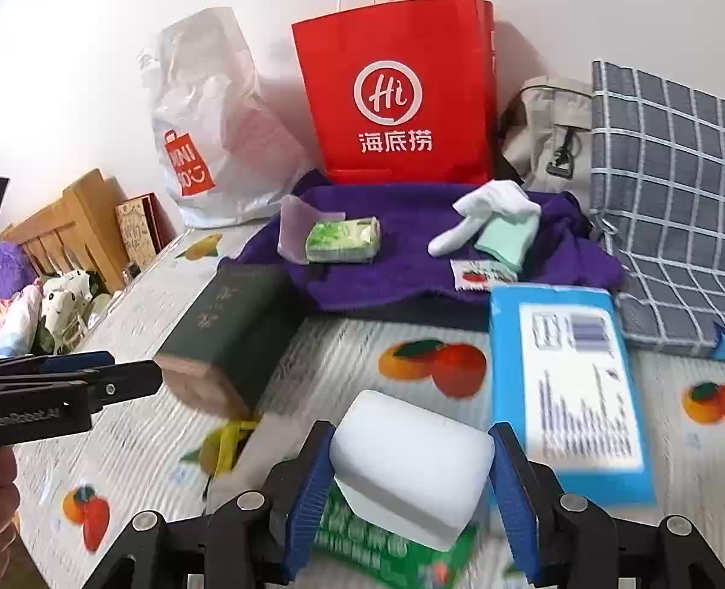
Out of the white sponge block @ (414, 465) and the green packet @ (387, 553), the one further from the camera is the green packet.
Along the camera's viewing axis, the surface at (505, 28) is 0.387 m out.
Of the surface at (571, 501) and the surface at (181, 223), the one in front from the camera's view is the surface at (571, 501).
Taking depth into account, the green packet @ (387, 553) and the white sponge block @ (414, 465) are 0.113 m apart.
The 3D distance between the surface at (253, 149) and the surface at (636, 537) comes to 0.518 m.
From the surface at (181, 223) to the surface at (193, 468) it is 0.750 m.
